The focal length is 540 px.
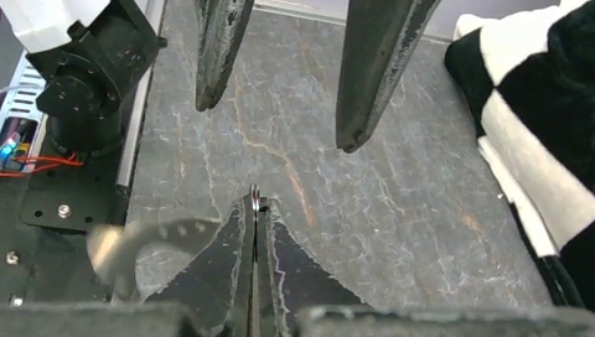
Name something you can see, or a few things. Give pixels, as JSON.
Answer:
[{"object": "keyring", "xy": [141, 240]}]

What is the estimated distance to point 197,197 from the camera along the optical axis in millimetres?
482

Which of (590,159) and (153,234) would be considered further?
(590,159)

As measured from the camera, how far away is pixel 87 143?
0.440 m

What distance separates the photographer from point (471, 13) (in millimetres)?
764

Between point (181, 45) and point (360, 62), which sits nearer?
point (360, 62)

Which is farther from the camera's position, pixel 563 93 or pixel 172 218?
pixel 563 93

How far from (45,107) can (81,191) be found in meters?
0.082

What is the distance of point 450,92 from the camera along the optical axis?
2.149 ft

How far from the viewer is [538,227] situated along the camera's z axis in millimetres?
547

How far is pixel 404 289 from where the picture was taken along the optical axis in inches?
19.21

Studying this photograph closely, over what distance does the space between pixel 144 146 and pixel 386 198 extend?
240 millimetres

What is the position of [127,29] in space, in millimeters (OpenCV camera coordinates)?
(-126, -103, 384)

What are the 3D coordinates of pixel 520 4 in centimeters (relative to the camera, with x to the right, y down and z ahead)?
(30.8, -22.9, 75.7)

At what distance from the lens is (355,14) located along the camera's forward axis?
16.6 cm

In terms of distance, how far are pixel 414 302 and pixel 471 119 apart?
254 mm

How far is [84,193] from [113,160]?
4.1 centimetres

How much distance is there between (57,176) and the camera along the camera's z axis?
443mm
